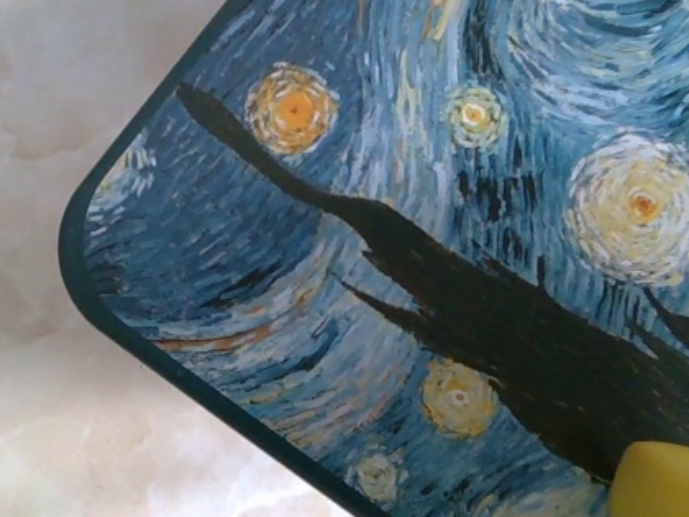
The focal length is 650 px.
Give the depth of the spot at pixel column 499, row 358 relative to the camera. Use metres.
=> approximately 0.095 m
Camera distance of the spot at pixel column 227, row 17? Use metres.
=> approximately 0.091 m
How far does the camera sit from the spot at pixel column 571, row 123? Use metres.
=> approximately 0.099 m
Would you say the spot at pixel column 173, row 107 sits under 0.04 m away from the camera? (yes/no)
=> no
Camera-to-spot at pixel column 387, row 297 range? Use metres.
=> approximately 0.092 m
